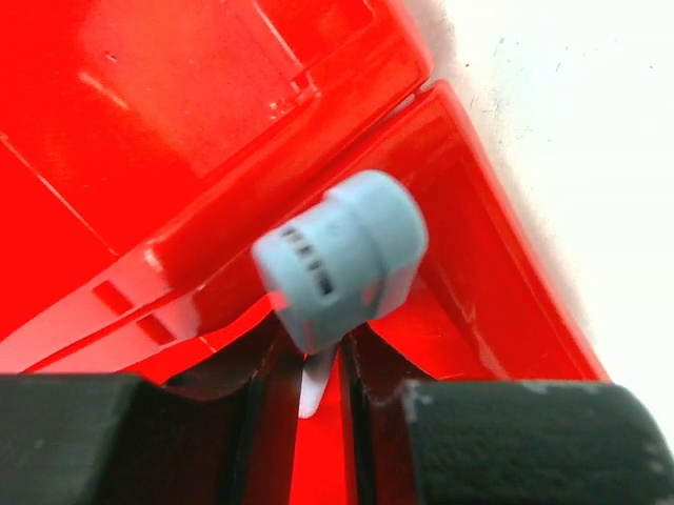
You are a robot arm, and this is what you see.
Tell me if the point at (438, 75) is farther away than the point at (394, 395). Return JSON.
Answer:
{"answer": true}
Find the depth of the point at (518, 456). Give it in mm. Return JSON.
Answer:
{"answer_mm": 30}
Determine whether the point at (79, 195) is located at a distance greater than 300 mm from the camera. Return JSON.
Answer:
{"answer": false}
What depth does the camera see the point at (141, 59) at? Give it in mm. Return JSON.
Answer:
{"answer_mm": 130}
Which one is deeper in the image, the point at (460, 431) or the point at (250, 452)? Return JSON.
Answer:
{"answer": "point at (250, 452)"}
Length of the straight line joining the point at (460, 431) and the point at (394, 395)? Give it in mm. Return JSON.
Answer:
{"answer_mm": 6}
